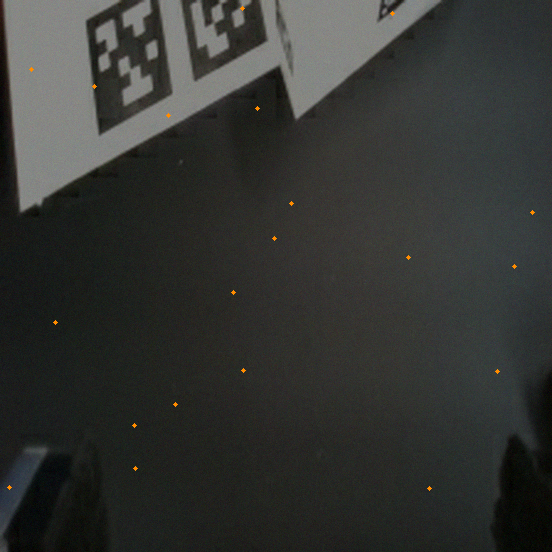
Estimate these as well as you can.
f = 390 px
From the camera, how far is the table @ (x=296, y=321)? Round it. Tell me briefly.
I'd estimate 22cm.
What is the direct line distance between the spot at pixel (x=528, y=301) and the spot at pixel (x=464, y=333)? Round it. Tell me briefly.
My estimate is 4cm.
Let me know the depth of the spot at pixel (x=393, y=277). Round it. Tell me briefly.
I'd say 22cm.
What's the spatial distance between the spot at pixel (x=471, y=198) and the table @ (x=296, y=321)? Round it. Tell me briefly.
11cm or so.
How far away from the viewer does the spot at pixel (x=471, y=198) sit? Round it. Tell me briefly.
22cm from the camera.
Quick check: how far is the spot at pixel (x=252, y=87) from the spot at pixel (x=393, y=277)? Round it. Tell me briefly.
Approximately 11cm.
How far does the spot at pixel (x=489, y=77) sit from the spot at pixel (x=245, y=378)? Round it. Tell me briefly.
I'd say 17cm.
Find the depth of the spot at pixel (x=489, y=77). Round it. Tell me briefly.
About 23cm.
